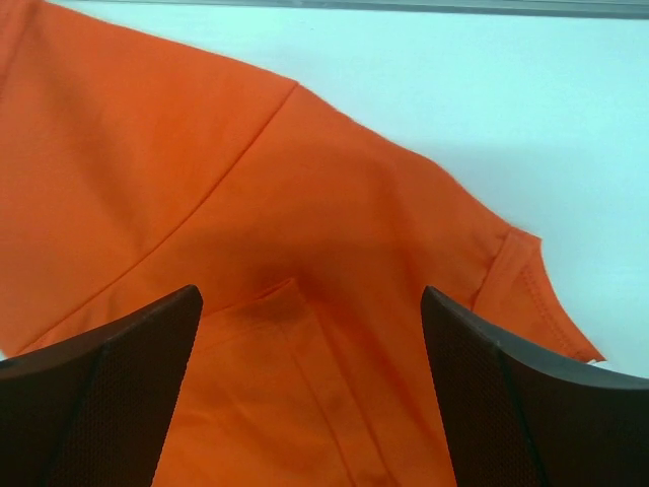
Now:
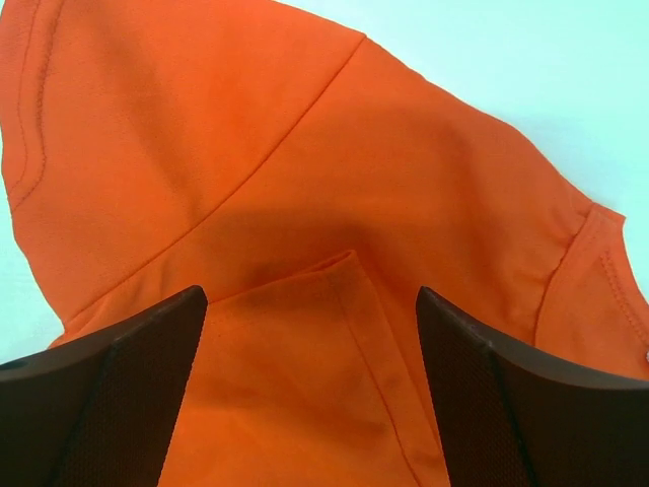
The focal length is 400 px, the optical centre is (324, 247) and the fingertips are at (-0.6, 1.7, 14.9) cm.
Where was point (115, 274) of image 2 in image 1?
[61, 309]
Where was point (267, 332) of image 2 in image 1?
[212, 359]
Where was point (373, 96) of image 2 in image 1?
[306, 137]
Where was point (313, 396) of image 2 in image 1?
[259, 420]
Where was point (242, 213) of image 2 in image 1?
[187, 246]
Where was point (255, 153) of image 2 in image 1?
[197, 190]
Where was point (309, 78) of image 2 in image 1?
[247, 121]
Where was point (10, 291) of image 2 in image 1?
out of view
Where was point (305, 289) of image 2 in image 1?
[247, 317]
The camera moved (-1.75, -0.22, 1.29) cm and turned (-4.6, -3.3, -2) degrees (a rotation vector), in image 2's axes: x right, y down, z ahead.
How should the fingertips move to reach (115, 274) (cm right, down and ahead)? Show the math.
In image 1: (61, 309)
Lens distortion: small
Without the rotation = (61, 309) rotated by (4.6, 3.3, 2) degrees = (93, 266)
Shift in x = 93 − 115 = -22 px
Pixels from centre = 93 − 324 = -231 px
Depth = (focal length × move right − pixels from centre × move ahead) ÷ shift = (400 × (-1.75) − (-231) × 1.29) ÷ (-22) = (-700 − (-297.99)) ÷ (-22) = -402.01 ÷ (-22) = 18.3 cm
Right of the camera ≈ -9.7 cm
Down from the camera ≈ 1.3 cm
Offset = (right, down, depth) − fingertips = (-9.7, 1.3, 18.3) − (-0.6, 1.7, 14.9) = (-9.1, -0.4, 3.4) cm
Would closing now pinch that exact spot? no
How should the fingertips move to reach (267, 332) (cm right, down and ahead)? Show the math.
In image 1: (212, 359)
Lens distortion: small
Without the rotation = (212, 359) rotated by (4.6, 3.3, 2) degrees = (235, 320)
Shift in x = 235 − 267 = -32 px
Pixels from centre = 235 − 324 = -89 px
Depth = (focal length × move right − pixels from centre × move ahead) ÷ shift = (400 × (-1.75) − (-89) × 1.29) ÷ (-32) = (-700 − (-114.81)) ÷ (-32) = -585.19 ÷ (-32) = 18.3 cm
Right of the camera = (x − centre x) × depth ÷ focal length = (267 − 324) × 18.3 ÷ 400 = -2.6 cm
Down from the camera = (y − centre y) × depth ÷ focal length = (332 − 247) × 18.3 ÷ 400 = 3.9 cm
Offset = (right, down, depth) − fingertips = (-2.6, 3.9, 18.3) − (-0.6, 1.7, 14.9) = (-2.0, 2.2, 3.4) cm
Would closing now pinch that exact spot? no
